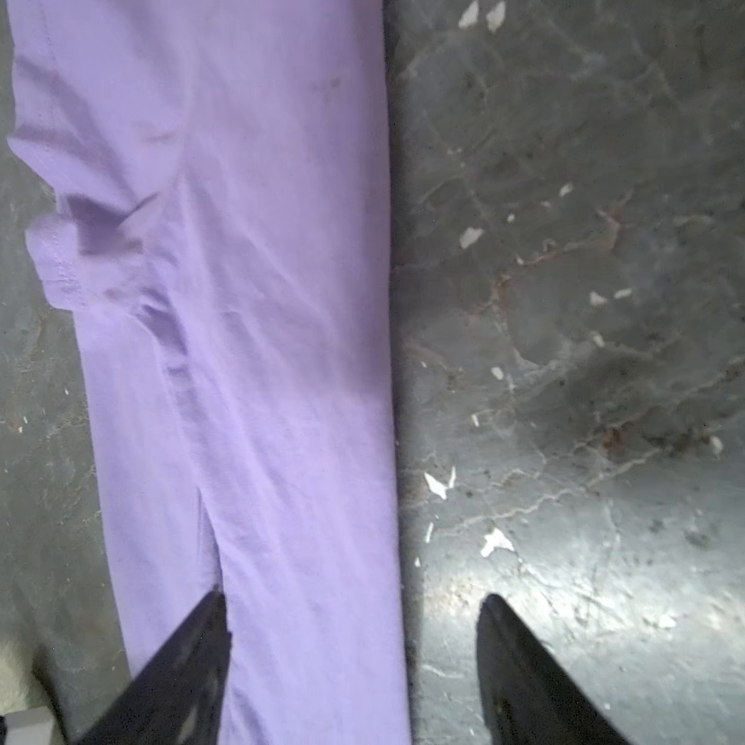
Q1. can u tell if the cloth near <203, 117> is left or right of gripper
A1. Left, no doubt.

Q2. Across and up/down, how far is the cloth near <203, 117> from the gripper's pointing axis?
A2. It's 5.1 centimetres left and 9.7 centimetres up.

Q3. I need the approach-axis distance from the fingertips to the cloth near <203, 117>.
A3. 11.0 centimetres from the fingertips.

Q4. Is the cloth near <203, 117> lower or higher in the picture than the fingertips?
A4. In the picture, the cloth near <203, 117> appears higher than the fingertips.

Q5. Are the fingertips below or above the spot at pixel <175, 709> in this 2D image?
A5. The fingertips appear above the spot at pixel <175, 709> in the 2D image.

